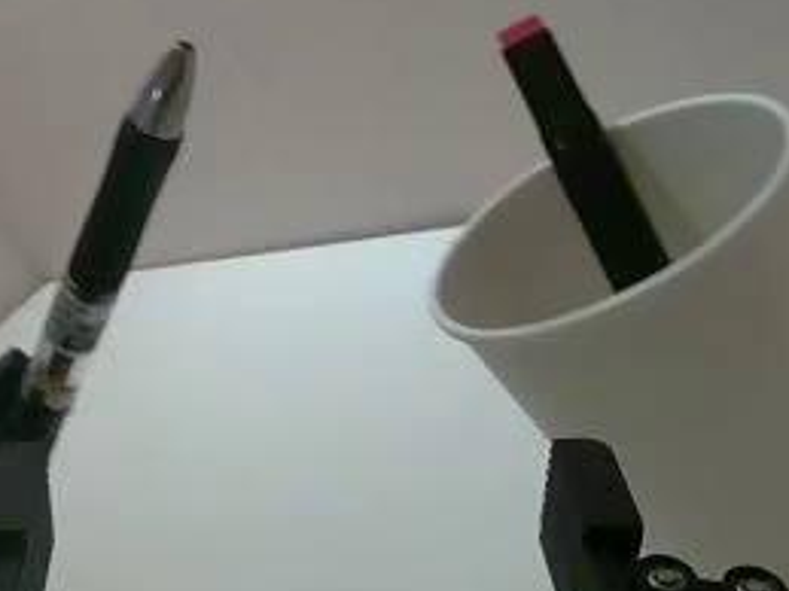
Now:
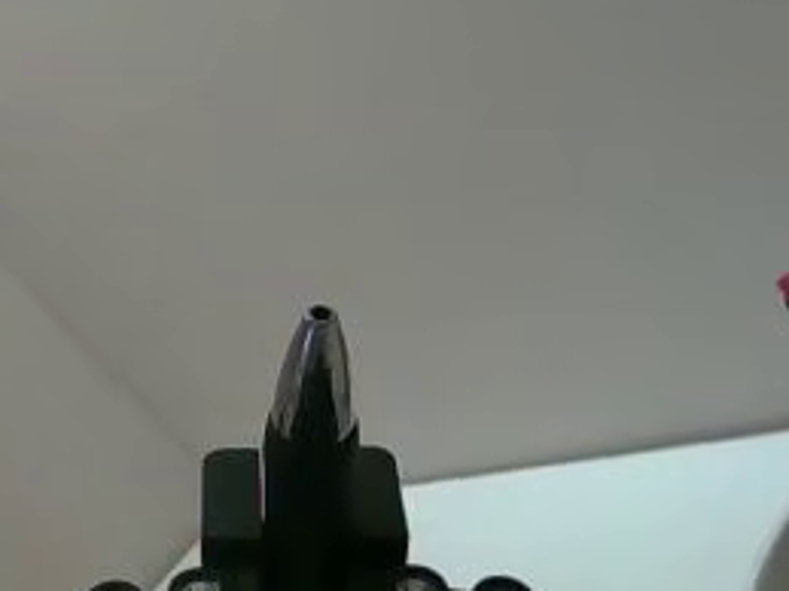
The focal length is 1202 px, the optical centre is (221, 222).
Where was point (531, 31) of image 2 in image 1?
out of view
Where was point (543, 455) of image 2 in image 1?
[333, 244]
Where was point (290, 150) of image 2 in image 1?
out of view
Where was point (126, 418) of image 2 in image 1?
out of view
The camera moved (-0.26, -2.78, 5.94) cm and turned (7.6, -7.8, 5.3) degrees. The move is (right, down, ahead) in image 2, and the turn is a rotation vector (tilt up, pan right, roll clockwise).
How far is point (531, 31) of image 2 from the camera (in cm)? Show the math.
Same point in image 1: out of view, so can't triangulate
Depth by eye ~ 45.6 cm
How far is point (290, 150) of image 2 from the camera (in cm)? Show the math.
Same point in image 1: out of view, so can't triangulate
Depth by eye ~ 61.7 cm
